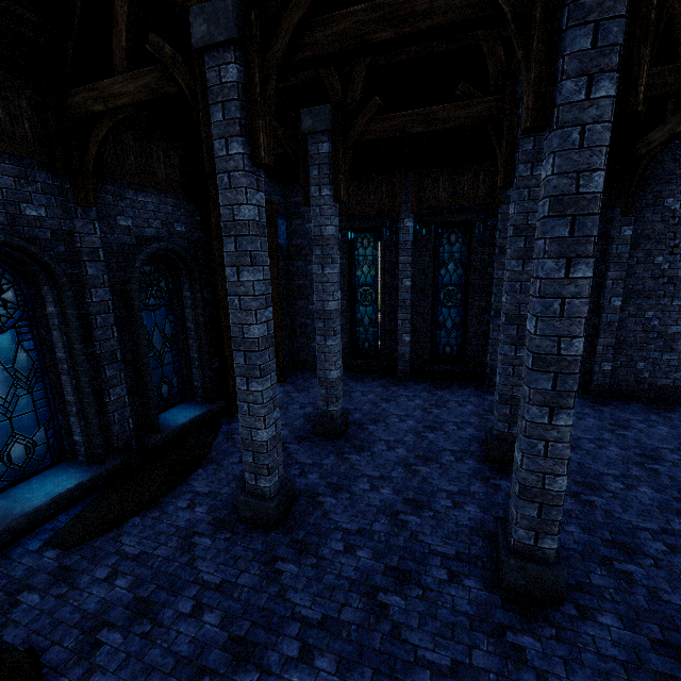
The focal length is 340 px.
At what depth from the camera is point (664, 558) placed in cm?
483

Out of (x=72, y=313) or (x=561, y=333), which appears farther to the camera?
(x=72, y=313)

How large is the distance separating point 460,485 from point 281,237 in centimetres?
1001

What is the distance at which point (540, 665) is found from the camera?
359 centimetres

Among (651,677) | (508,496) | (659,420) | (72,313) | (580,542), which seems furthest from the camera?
(659,420)

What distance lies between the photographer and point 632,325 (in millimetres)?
9844

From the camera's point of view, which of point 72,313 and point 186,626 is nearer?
point 186,626

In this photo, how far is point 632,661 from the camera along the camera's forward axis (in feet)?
11.8

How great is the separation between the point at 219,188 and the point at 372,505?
5634mm

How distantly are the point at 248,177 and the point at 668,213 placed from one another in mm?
11003

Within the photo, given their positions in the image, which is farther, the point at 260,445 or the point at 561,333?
the point at 260,445

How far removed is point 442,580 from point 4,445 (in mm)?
7050

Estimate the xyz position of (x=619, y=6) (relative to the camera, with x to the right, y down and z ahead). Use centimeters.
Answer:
(243, -290, 296)

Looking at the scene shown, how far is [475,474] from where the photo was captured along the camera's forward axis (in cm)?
685

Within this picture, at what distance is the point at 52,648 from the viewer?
153 inches

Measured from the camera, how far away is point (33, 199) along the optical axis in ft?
17.7

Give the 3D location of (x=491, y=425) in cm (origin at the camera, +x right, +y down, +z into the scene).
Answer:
(392, 220, 887)

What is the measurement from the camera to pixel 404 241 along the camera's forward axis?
1144cm

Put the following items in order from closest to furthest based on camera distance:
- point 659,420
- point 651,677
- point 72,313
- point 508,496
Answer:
1. point 651,677
2. point 72,313
3. point 508,496
4. point 659,420

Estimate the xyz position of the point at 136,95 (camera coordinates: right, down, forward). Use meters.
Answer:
(-3.02, -3.64, 5.05)

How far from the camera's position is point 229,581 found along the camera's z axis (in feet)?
15.2

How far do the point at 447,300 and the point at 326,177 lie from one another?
654cm

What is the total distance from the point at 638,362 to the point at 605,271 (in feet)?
9.30
